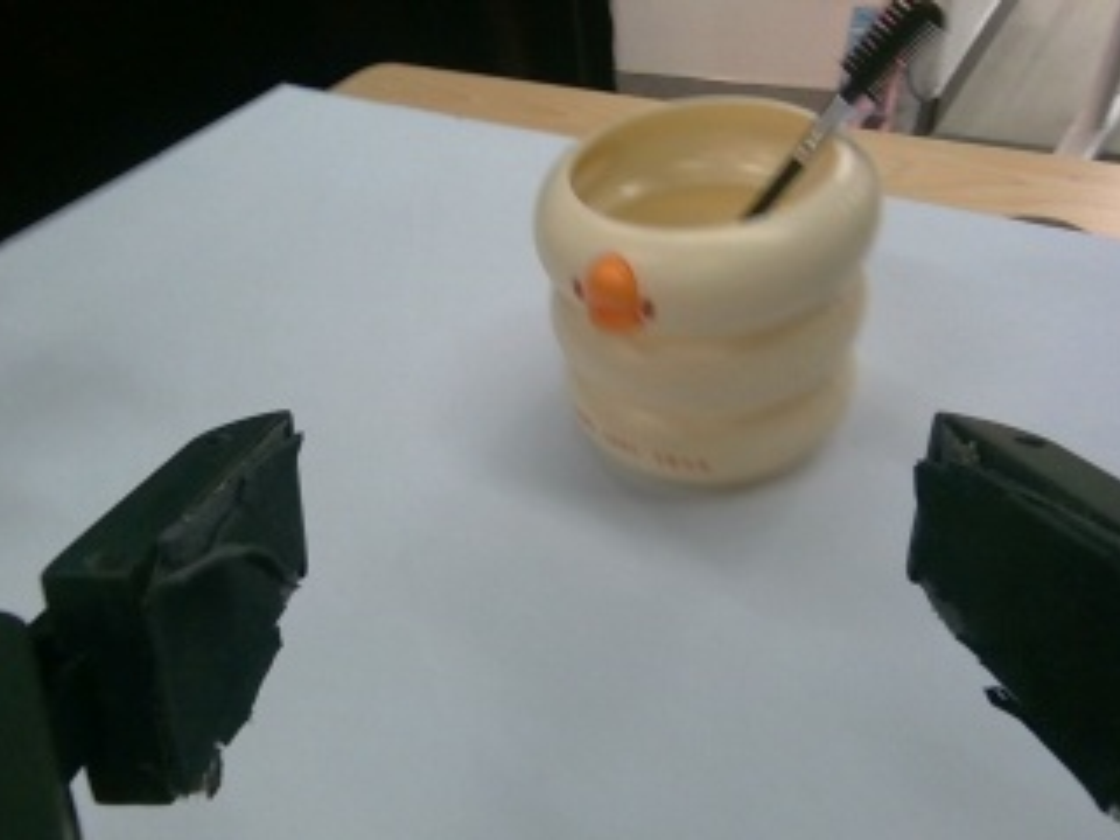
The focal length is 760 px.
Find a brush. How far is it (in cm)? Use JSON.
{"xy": [887, 36], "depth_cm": 20.4}
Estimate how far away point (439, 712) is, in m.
0.228
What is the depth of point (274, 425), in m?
0.091
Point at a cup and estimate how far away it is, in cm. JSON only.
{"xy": [708, 299], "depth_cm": 20.0}
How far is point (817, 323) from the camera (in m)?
0.219
